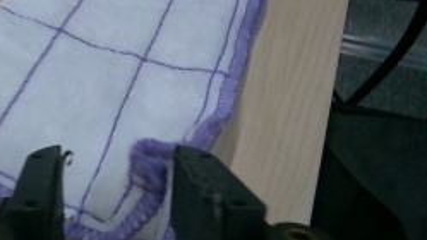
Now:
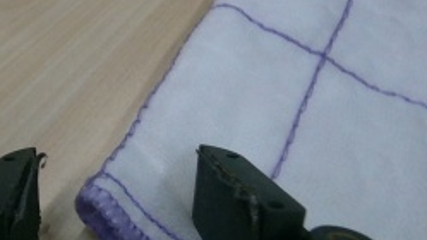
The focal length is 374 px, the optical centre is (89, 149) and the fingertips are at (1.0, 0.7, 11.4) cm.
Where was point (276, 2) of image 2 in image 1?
[31, 0]
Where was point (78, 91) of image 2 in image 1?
out of view
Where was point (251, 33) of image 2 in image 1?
[11, 21]
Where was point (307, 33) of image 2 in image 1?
[50, 17]
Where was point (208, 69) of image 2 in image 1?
out of view
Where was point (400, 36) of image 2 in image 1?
[115, 12]
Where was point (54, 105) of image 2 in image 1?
out of view
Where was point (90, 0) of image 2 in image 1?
out of view
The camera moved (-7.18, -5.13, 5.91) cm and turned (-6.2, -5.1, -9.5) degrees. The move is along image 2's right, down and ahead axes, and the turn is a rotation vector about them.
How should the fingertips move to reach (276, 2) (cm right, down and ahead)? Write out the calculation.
Same point in image 1: (31, 0)
Lens distortion: small
Corrected for the turn = (31, 0) rotated by (6.2, 5.1, 9.5) degrees = (92, -53)
Shift in x = 92 − 276 = -184 px
Pixels from centre = 92 − 89 = 3 px
Depth = (focal length × move right − pixels from centre × move ahead) / shift = (374 × (-7.18) − 3 × 5.91) / (-184) = (-2685.32 − 17.73) / (-184) = -2703.05 / (-184) = 14.7 cm
Right of the camera ≈ 7.5 cm
Down from the camera ≈ -5.8 cm
From the fingertips = (right, down, depth) − fingertips = (7.5, -5.8, 14.7) − (1.0, 0.7, 11.4) = (6.5, -6.5, 3.3) cm
If I closed now, would that point be between the fingertips? no
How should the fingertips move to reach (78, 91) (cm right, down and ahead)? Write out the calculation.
Same point in image 1: out of view, so can't triangulate
Depth ≈ 14.0 cm
Right of the camera = (x − centre x) × depth / focal length = (78 − 89) × 14.0 / 374 = -0.4 cm
Down from the camera = (y − centre y) × depth / focal length = (91 − 149) × 14.0 / 374 = -2.2 cm
From the fingertips = (right, down, depth) − fingertips = (-0.4, -2.2, 14.0) − (1.0, 0.7, 11.4) = (-1.4, -2.9, 2.6) cm
If I closed now, would that point be between the fingertips? no
